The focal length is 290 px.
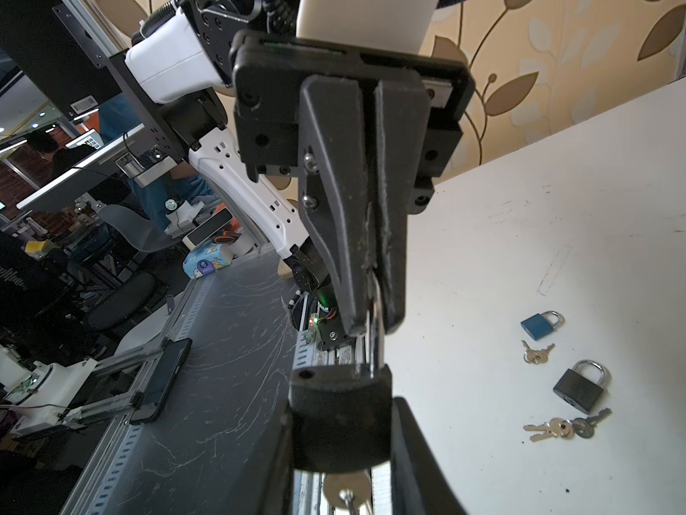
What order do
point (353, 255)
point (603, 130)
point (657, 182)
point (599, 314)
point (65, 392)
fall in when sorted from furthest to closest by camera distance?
point (65, 392) > point (603, 130) > point (657, 182) > point (599, 314) > point (353, 255)

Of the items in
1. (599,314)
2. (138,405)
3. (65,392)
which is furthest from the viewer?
(65,392)

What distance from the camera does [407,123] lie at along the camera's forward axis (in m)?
0.10

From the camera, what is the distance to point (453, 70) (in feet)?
0.40

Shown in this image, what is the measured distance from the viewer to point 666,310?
1.020 feet

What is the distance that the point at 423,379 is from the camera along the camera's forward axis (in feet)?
1.26

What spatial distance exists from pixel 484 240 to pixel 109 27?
804mm

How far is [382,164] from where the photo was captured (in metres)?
0.10

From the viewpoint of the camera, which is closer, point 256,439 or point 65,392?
point 256,439

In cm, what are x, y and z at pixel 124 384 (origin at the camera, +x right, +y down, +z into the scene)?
(-53.0, 28.7, 70.7)

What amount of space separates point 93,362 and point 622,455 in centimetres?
105.7

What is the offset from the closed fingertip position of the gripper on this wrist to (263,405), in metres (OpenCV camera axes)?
(-0.127, 0.173, 0.372)

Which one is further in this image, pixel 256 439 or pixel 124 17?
pixel 124 17

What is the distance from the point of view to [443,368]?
0.38 metres

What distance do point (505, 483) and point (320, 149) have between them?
34.3cm

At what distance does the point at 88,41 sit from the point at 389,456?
96.5 centimetres

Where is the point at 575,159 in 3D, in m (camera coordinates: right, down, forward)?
(0.423, -0.168, 0.520)

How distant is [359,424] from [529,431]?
0.30 m

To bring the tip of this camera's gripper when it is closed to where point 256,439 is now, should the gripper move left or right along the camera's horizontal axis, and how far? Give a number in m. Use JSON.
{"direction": "left", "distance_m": 0.127}

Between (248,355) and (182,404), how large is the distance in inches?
5.92

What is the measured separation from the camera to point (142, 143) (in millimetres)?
736

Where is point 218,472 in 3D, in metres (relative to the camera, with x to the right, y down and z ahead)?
(-0.181, 0.293, 0.427)

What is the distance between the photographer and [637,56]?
22.45 inches

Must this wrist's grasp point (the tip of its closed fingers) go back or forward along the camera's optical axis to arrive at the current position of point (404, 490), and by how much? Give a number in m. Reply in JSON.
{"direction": "back", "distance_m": 0.022}

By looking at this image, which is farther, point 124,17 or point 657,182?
point 124,17

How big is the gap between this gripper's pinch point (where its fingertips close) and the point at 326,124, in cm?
9.0

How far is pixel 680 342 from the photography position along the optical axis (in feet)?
0.95
